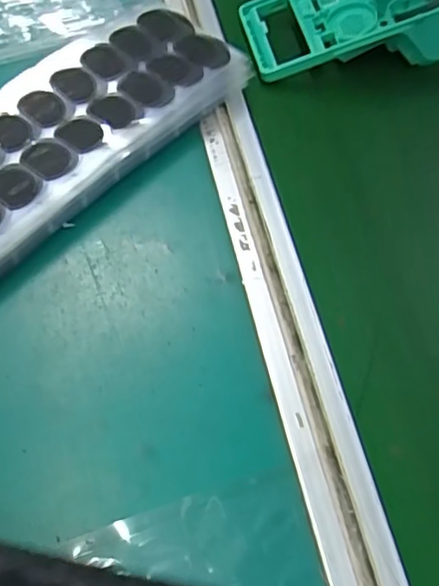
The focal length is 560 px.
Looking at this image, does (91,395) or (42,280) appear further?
(42,280)

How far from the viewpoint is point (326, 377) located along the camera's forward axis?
12.37 inches

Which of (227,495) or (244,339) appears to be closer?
(227,495)

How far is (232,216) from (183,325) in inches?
3.46

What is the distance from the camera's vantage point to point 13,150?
349mm

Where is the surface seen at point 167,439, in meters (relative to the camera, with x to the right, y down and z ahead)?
(-0.027, 0.076, 0.283)

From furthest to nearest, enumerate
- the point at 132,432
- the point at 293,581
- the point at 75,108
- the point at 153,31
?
the point at 153,31 > the point at 75,108 > the point at 132,432 > the point at 293,581

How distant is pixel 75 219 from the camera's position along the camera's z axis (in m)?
0.356

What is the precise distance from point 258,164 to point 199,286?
109 millimetres

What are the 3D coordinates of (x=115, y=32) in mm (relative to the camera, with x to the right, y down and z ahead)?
(-74, -178, 415)

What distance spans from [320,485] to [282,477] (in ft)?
0.066

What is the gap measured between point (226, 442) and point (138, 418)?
0.048 meters

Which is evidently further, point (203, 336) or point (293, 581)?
point (203, 336)

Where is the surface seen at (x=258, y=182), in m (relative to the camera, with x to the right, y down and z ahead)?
(0.024, -0.071, 0.388)

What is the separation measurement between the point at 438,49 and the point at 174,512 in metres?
0.389

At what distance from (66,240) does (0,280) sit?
0.164 ft

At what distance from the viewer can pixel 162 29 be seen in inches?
16.76

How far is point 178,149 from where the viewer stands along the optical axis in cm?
39.9

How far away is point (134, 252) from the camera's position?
345 mm

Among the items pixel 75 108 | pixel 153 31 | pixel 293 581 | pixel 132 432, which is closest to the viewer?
pixel 293 581

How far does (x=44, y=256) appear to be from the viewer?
337 mm

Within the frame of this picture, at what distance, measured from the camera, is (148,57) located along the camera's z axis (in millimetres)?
403

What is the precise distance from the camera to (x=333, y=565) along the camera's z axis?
0.843 ft
